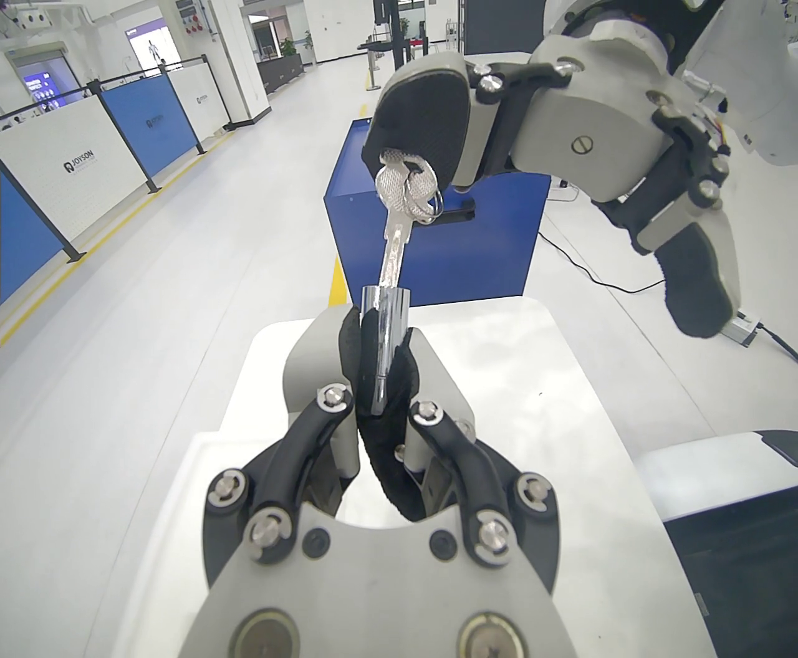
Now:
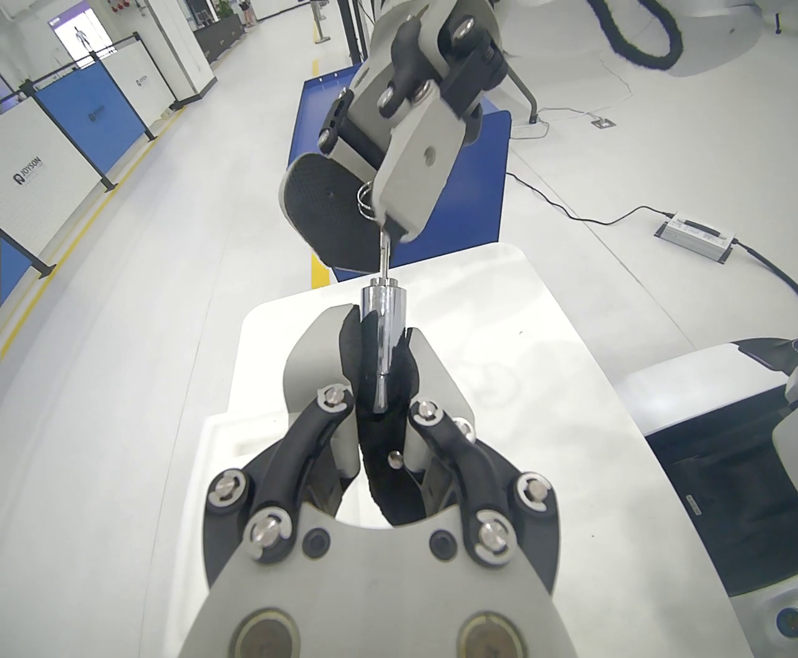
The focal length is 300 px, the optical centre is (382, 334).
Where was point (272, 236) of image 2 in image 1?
[297, 258]
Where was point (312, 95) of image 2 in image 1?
[357, 134]
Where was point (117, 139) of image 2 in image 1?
[169, 147]
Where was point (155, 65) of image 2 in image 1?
[216, 87]
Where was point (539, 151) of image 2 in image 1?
[567, 213]
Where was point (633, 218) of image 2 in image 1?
[657, 289]
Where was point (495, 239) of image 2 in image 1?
[519, 293]
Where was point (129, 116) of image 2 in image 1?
[185, 129]
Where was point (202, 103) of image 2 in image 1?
[254, 128]
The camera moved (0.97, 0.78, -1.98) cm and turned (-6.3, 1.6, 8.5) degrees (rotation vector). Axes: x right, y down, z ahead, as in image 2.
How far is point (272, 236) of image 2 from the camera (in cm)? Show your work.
In image 1: (297, 258)
Lens distortion: small
Corrected for the turn = (297, 258) rotated by (6.3, -1.6, -8.5) degrees = (272, 236)
Disparity in x = 272 - 272 = 0 px, too small to triangulate
Depth ~ 191.9 cm
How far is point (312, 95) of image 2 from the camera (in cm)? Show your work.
In image 1: (357, 134)
Lens distortion: too large to triangulate
Depth ~ 81.9 cm
